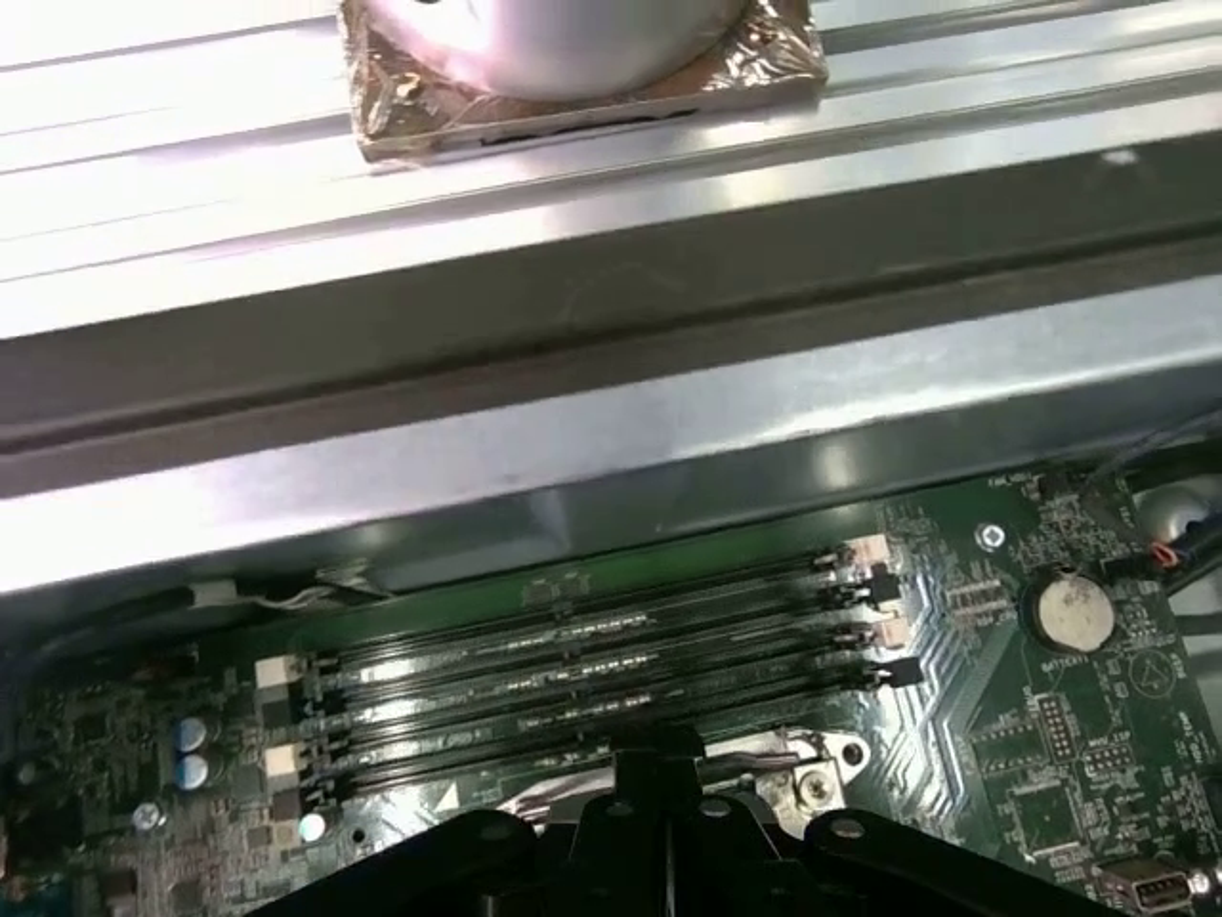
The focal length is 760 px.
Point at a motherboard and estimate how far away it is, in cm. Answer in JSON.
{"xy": [969, 639], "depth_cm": 20.3}
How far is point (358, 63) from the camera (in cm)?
25.2
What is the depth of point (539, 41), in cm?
23.6
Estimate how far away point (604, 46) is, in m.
0.239
